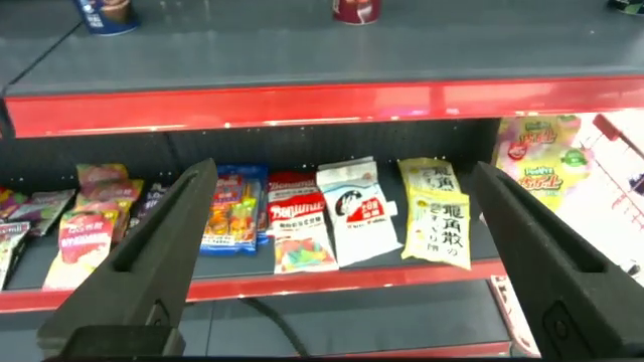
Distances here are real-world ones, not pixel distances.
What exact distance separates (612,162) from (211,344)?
1049mm

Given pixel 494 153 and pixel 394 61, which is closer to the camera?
pixel 394 61

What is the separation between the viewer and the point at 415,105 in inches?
13.91

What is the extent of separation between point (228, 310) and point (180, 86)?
0.79 metres

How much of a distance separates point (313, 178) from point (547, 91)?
507 mm

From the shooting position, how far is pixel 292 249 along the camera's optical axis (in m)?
0.65

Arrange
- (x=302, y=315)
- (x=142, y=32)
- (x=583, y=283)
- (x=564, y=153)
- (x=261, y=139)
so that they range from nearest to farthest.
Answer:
(x=583, y=283), (x=142, y=32), (x=564, y=153), (x=261, y=139), (x=302, y=315)

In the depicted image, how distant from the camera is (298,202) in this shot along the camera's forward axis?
698 mm

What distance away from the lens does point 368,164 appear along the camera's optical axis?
746mm

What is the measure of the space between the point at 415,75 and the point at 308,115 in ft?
0.39

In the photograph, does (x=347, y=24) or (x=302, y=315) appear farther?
(x=302, y=315)

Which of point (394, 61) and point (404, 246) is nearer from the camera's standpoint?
point (394, 61)

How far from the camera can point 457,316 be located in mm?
971

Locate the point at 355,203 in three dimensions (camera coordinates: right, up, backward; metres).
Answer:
(0.072, -0.034, -0.693)

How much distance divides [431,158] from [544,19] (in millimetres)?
404

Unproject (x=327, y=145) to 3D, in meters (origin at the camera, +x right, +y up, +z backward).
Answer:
(0.015, 0.099, -0.779)

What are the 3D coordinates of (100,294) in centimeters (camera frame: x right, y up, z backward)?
(-4.7, -2.3, -7.1)

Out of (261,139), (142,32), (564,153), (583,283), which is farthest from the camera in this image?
(261,139)

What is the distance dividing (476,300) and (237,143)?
0.83 meters

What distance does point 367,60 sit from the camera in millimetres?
373

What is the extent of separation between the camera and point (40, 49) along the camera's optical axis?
40.1cm

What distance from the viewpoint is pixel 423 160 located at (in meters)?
0.83

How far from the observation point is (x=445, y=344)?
927 mm
